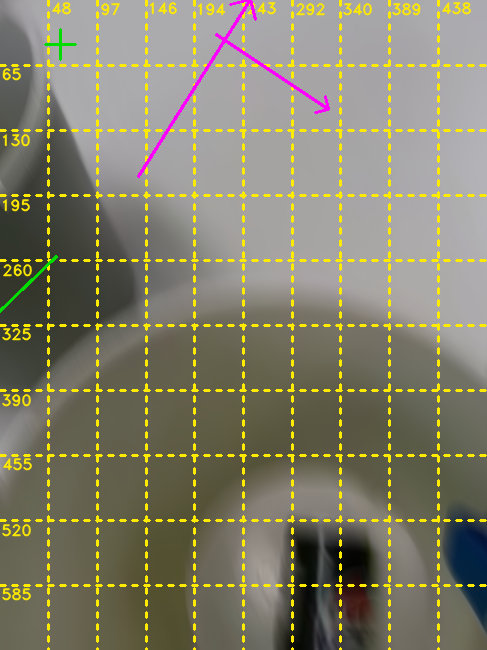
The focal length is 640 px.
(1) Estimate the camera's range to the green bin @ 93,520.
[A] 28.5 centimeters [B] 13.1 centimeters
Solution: [A]
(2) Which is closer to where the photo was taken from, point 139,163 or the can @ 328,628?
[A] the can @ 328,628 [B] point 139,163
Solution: [A]
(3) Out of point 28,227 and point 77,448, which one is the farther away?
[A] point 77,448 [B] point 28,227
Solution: [B]
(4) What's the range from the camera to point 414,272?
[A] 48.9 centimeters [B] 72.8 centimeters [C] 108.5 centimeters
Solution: [A]
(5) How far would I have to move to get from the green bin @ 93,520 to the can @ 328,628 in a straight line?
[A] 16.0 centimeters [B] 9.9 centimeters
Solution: [A]
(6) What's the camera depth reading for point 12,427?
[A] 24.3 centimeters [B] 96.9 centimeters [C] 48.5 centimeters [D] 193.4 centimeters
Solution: [C]
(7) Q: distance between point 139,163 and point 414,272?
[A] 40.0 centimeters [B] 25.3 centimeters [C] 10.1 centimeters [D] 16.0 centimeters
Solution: [B]
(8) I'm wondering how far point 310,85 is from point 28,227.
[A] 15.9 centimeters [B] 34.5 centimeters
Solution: [B]
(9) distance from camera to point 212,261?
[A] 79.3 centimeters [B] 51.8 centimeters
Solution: [B]
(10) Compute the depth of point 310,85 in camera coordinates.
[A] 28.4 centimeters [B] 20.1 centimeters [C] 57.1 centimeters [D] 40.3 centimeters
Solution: [C]
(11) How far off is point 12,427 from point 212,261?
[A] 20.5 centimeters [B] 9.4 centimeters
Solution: [A]
